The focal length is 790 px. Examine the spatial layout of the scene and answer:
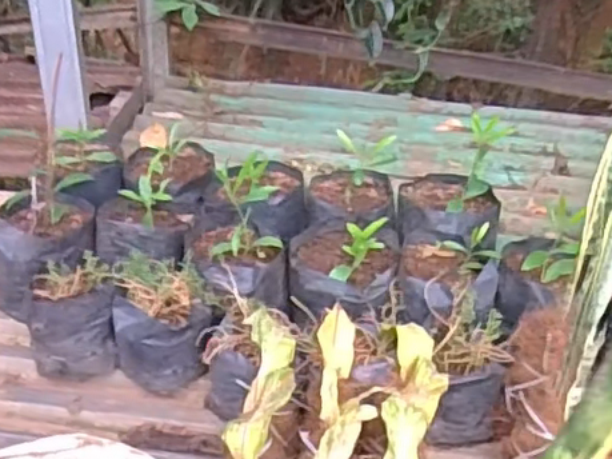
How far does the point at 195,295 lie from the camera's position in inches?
41.31

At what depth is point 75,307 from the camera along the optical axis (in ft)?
3.396

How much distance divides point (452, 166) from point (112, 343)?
79.0 cm

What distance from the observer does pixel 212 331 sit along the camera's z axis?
3.323ft

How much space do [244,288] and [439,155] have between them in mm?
709

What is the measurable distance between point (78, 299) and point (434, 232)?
505mm

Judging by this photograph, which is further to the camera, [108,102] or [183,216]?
[108,102]

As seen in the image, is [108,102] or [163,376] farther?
[108,102]

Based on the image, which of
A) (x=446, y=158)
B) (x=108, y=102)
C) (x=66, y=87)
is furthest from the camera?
(x=108, y=102)

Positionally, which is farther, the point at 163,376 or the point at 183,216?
the point at 183,216

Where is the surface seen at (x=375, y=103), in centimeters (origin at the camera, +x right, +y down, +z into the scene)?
(16.4, -29.7, 186.0)

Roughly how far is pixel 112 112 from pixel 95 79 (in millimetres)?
201

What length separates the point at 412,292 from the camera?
106.9cm

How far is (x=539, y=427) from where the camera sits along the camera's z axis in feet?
2.936

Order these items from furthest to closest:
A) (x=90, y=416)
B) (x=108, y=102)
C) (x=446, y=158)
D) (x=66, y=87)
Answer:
(x=108, y=102) > (x=446, y=158) > (x=66, y=87) > (x=90, y=416)

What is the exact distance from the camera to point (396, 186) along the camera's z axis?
1.231 m

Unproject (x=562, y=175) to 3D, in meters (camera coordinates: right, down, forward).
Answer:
(0.503, -0.106, 1.544)

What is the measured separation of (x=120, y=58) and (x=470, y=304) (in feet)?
4.055

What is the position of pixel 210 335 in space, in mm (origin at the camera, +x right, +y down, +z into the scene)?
(-123, 135, 1011)

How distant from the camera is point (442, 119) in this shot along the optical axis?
70.74 inches

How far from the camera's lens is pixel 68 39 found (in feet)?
4.252

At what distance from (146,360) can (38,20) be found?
0.608 metres

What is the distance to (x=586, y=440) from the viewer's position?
1.054ft
